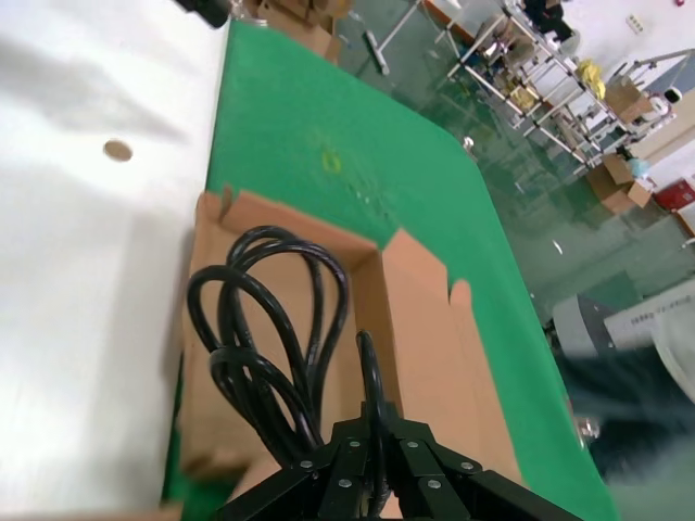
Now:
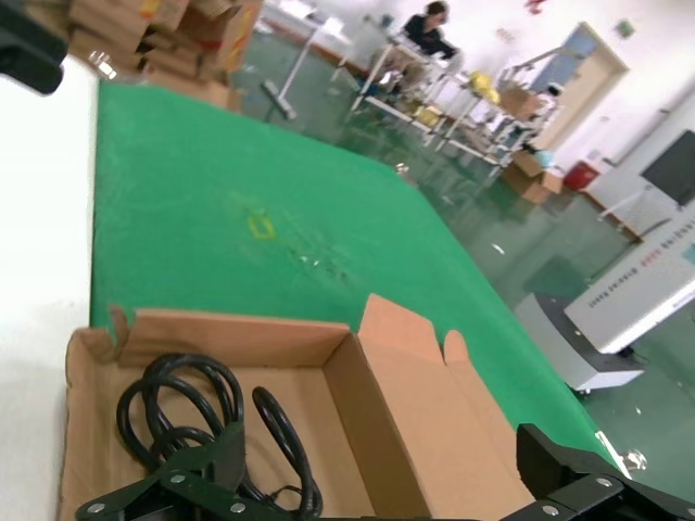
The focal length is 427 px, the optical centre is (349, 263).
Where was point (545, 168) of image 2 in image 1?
[636, 178]
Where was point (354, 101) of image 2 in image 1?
[452, 68]
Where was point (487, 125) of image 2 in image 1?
[585, 119]
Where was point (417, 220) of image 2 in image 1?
[466, 190]
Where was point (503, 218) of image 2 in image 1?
[574, 220]
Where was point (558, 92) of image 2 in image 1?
[675, 99]
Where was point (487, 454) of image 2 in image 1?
[458, 370]
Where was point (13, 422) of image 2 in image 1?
[157, 239]
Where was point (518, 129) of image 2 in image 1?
[618, 131]
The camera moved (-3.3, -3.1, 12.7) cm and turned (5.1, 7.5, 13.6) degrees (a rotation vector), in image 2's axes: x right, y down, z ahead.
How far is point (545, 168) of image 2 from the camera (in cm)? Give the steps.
Match in image 1: (636, 178)
Lens distortion: small
Corrected for the turn = (636, 178) rotated by (-5.1, -7.5, -13.6) degrees = (537, 168)
Shift in x = 537 − 545 = -8 px, too small to triangulate
Depth by eye ≈ 496.3 cm
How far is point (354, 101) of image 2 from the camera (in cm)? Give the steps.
Match in image 1: (452, 68)
Lens distortion: small
Corrected for the turn = (452, 68) rotated by (-5.1, -7.5, -13.6) degrees = (351, 103)
Shift in x = 351 − 354 = -3 px, too small to triangulate
Depth by eye ≈ 441.0 cm
